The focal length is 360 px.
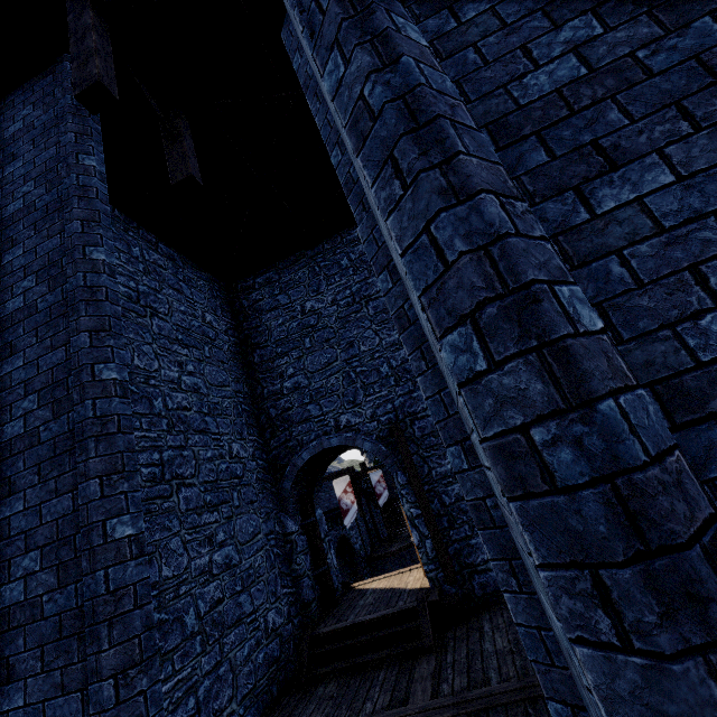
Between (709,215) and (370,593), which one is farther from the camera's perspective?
(370,593)

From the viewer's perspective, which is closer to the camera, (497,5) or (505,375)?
(505,375)

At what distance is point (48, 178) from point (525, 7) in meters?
5.53

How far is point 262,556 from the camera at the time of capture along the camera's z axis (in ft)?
25.2

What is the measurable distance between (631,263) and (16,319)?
18.5 feet

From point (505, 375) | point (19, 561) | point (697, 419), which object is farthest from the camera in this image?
point (19, 561)

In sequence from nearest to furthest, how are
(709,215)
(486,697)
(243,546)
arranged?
(709,215) → (486,697) → (243,546)

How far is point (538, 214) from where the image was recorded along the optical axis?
1700 mm

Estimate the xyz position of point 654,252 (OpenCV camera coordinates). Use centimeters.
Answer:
(126, -45, 152)

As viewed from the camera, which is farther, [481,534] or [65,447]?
[65,447]

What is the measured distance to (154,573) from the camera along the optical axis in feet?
17.0

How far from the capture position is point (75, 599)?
2947 mm

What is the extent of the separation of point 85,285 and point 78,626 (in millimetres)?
3203

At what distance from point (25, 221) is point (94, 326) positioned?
210 centimetres

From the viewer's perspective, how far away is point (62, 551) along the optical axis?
3.10 m

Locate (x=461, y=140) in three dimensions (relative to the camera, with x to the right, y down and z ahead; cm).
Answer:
(38, -80, 131)

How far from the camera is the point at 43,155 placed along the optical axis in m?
4.75

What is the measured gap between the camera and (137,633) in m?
2.87

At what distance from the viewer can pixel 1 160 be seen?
16.4 feet

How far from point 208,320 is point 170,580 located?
5.97 meters

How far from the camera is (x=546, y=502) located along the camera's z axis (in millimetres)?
1002

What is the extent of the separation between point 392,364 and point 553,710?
7.40m

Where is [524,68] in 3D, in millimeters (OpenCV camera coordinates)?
(893, -1555, 1925)
